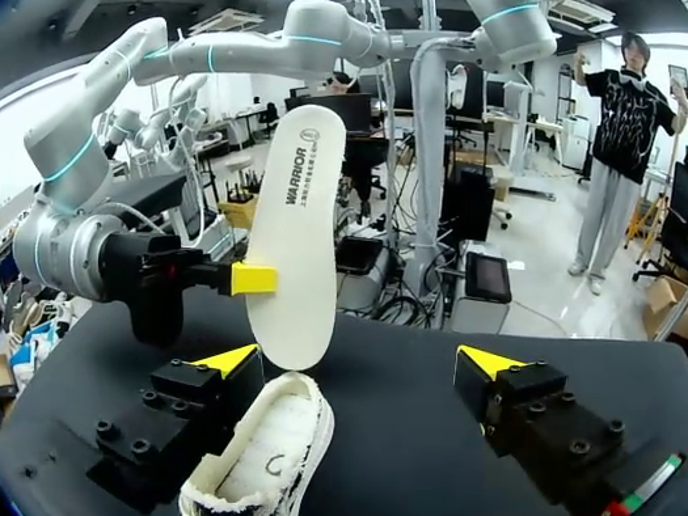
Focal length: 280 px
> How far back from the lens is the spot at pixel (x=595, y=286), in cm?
130.2 cm
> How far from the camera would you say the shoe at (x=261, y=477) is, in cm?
19.4 cm
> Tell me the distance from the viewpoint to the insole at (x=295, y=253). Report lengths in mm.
238 mm
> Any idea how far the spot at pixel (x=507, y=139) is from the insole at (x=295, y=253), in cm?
470.0 cm
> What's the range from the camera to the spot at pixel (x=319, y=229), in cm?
23.7 cm
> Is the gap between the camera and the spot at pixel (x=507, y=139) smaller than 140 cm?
no
